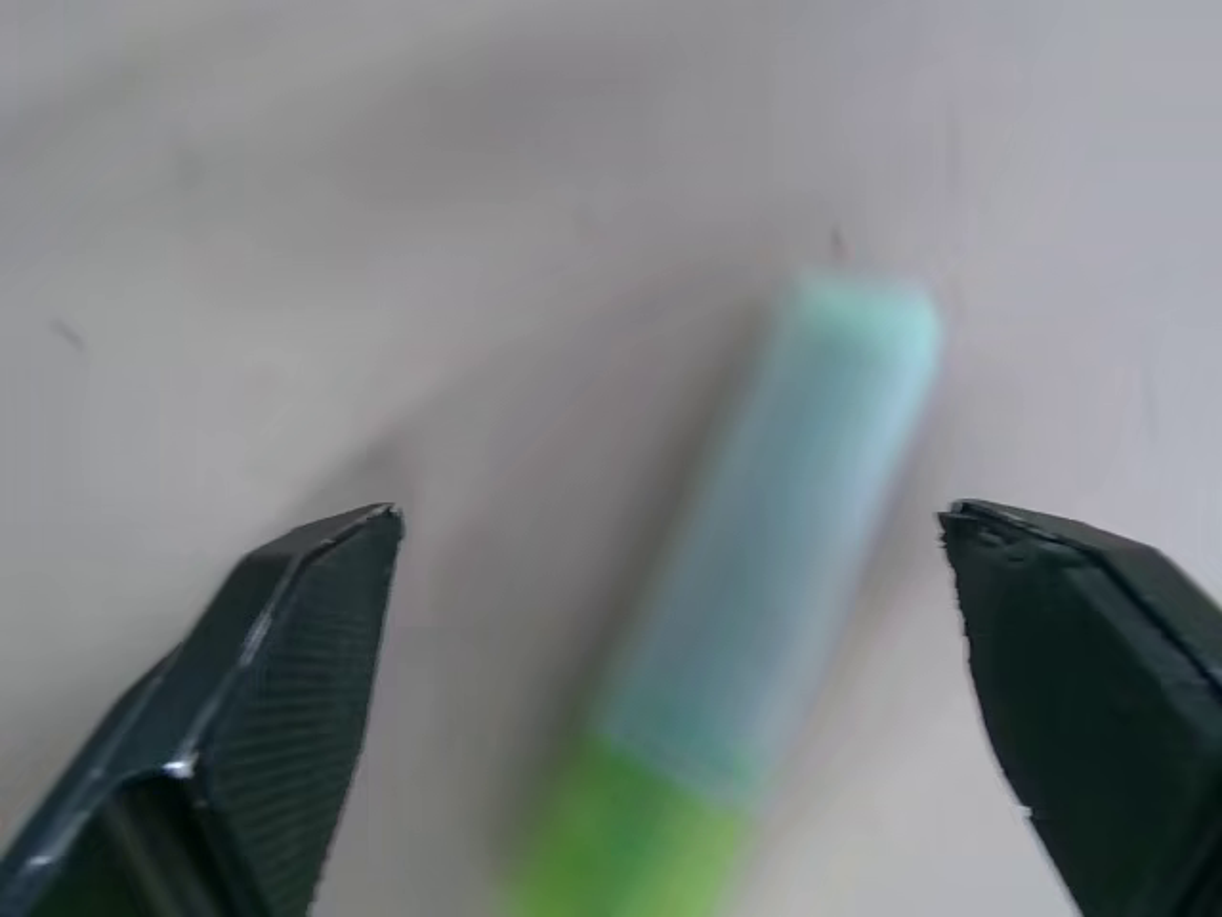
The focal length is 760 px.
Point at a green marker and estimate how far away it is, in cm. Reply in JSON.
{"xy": [850, 333], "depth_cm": 11.8}
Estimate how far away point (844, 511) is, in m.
0.112
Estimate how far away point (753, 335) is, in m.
0.116
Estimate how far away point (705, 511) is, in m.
0.110
